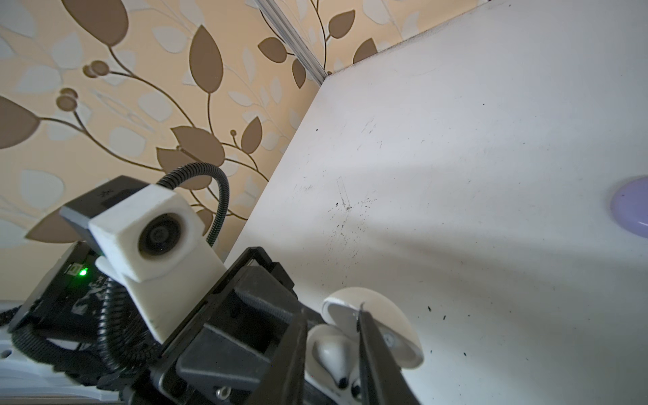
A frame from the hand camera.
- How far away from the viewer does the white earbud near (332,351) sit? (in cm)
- 9.9 centimeters
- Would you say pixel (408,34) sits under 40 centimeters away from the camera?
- no
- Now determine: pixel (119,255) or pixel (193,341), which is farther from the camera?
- pixel (193,341)
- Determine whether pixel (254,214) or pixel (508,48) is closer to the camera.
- pixel (508,48)
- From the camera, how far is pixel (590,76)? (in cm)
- 25.9 centimeters
